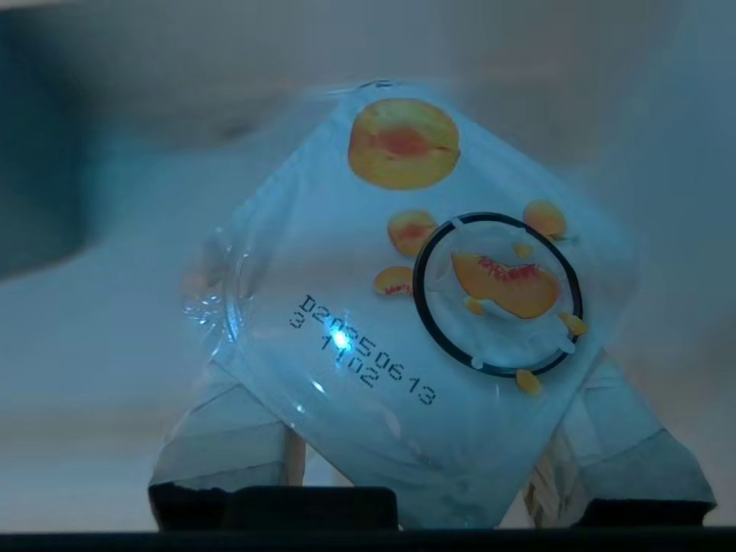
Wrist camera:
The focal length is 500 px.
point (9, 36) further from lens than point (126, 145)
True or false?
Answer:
false
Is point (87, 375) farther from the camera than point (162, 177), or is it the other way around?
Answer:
Farther: point (162, 177)
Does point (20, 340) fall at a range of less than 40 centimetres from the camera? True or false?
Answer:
true
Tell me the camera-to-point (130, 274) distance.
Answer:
Close to 20.5 centimetres.
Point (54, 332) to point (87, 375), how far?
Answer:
It's about 2.6 centimetres.
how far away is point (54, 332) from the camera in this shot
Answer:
Roughly 19.8 centimetres.
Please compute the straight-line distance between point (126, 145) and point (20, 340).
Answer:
About 9.5 centimetres, straight-line.
